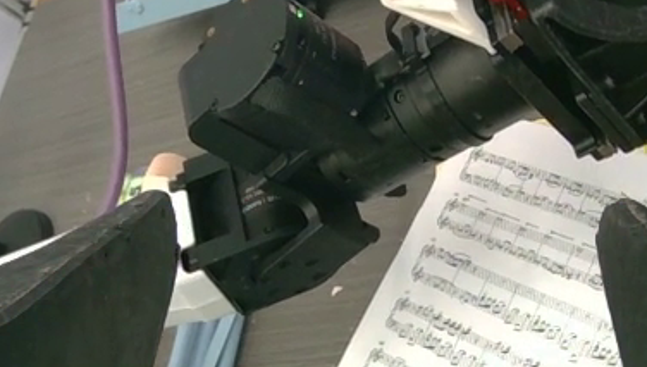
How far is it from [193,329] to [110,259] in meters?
0.53

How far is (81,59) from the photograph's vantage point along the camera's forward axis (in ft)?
3.27

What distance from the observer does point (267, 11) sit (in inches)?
11.37

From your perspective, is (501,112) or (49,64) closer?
(501,112)

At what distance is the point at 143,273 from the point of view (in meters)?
0.14

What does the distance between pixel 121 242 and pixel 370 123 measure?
212mm

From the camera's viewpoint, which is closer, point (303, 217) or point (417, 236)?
point (303, 217)

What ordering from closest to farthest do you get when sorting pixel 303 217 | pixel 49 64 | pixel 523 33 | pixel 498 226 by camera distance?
pixel 523 33
pixel 303 217
pixel 498 226
pixel 49 64

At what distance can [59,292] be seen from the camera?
0.340 ft

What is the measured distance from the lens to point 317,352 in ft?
1.96

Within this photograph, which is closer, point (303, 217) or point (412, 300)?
point (303, 217)

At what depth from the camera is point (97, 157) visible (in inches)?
34.57

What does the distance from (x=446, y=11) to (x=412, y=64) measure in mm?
57

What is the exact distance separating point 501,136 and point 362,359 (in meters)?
0.20

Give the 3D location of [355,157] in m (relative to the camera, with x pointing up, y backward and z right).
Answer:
(0.012, -0.331, 0.015)

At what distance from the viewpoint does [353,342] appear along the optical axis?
0.58 metres

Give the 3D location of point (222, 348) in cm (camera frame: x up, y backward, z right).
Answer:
(-13.3, -63.0, -7.9)

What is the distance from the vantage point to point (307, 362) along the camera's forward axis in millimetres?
599

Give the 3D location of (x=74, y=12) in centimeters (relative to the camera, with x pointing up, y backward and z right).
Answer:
(24.0, -106.4, -34.4)

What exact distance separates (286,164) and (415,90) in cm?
6.4

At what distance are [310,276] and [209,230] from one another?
5.4 centimetres

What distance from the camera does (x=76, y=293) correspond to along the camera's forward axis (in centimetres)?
10.8

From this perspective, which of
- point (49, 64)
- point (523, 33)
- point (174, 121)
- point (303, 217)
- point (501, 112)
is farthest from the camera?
point (49, 64)
